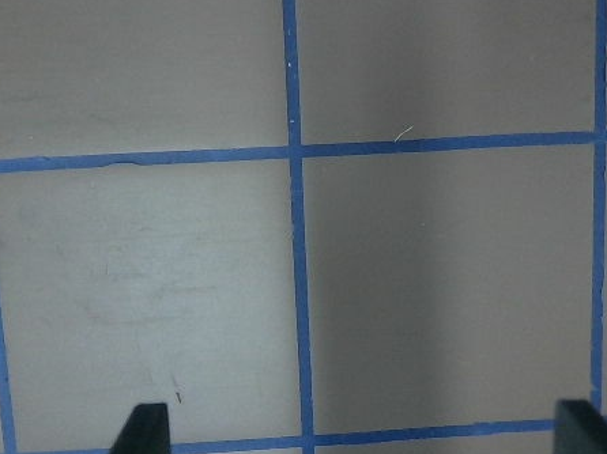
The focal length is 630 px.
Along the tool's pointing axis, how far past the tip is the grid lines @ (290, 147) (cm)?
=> 33.5
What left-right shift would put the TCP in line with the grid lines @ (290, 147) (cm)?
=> 2.7 to the left
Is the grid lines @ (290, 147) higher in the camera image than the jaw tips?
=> yes
